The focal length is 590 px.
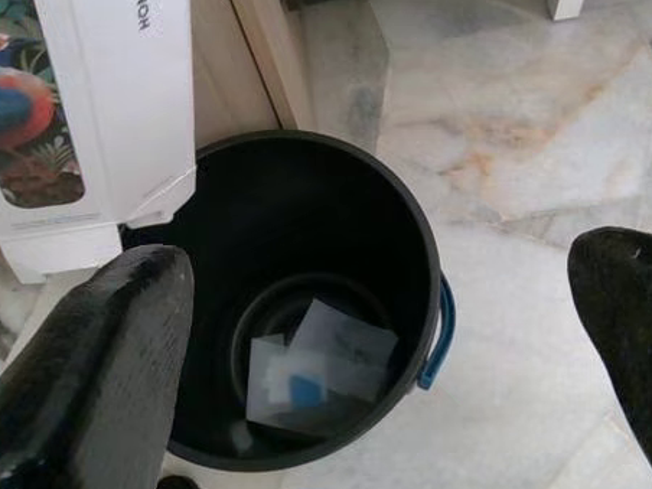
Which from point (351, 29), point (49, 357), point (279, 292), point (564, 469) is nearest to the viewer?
point (49, 357)

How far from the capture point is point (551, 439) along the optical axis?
0.662 meters

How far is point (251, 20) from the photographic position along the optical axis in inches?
18.00

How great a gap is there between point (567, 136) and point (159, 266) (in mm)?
800

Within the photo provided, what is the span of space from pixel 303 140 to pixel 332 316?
28.1 cm

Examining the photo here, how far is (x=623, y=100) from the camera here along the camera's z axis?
794 millimetres

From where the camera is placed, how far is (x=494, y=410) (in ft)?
2.235

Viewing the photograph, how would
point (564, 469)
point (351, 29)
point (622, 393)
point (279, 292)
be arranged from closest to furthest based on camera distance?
point (622, 393)
point (564, 469)
point (279, 292)
point (351, 29)

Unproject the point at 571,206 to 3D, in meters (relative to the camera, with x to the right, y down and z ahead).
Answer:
(0.317, -0.048, 0.755)

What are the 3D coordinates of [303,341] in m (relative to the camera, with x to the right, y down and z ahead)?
(-0.029, 0.121, 0.728)

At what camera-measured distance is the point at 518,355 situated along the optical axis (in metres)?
0.698

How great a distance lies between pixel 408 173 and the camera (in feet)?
2.651

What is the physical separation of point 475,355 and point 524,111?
1.143 feet

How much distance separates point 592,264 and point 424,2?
0.889 meters

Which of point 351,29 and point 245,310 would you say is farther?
point 351,29

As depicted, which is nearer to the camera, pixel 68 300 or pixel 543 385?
pixel 68 300

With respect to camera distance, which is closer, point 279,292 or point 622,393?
point 622,393

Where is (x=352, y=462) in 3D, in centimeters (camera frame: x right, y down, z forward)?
(3.0, 25.5, 68.5)

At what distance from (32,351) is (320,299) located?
2.254 feet

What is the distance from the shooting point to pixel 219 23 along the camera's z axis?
45.3 cm

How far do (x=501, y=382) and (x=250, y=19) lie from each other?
491 mm

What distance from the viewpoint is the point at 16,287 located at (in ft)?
2.799

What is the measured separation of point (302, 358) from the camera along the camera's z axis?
28.32 inches
